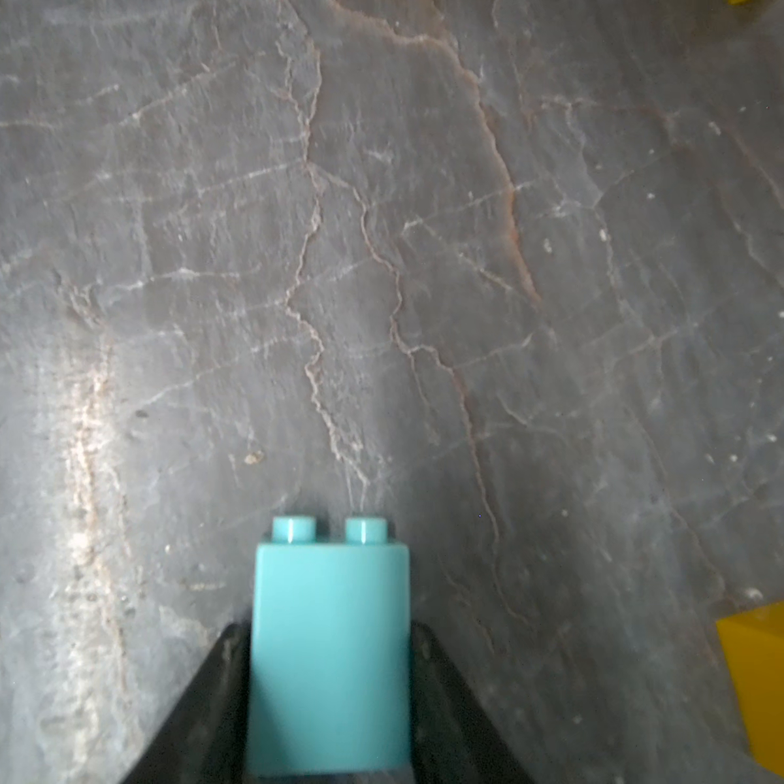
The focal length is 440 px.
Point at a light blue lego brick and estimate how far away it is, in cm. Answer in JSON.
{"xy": [328, 700], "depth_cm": 8.4}
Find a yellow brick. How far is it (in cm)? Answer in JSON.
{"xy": [768, 635], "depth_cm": 10.1}
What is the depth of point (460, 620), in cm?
10.5
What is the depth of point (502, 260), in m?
0.123
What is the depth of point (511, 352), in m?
0.119
